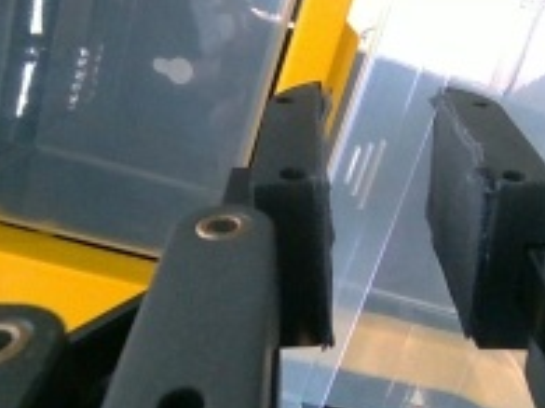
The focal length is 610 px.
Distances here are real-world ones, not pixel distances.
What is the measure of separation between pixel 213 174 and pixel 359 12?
0.060 metres

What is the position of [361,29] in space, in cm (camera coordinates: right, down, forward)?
(2.3, -4.5, 15.5)

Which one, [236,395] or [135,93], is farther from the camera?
[135,93]

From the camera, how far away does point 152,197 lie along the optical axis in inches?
6.89

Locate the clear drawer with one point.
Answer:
[535, 138]

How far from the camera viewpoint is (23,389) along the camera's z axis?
0.060 m

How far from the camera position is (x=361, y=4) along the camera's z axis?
0.498ft

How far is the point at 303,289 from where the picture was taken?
0.088 m

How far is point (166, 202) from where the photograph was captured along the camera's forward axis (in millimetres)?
175

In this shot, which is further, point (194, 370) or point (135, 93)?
point (135, 93)

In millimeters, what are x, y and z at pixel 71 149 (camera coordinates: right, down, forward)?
(-54, -15, 173)

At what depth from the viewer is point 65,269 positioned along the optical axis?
166mm

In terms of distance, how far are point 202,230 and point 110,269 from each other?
0.317ft

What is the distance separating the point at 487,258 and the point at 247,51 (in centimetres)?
9.9

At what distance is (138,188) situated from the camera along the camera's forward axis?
0.573 ft

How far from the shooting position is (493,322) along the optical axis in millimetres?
88

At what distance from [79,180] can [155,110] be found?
29 millimetres
